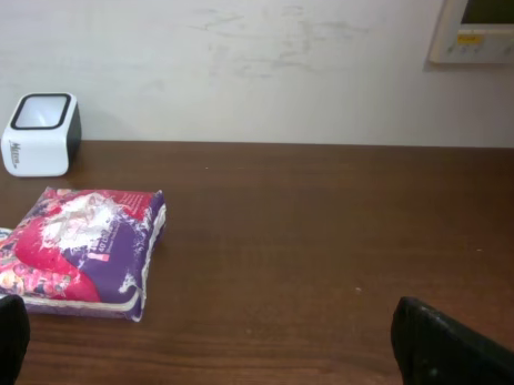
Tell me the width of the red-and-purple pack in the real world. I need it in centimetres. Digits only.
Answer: 11.9
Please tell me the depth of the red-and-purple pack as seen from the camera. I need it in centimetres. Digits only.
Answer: 27.6
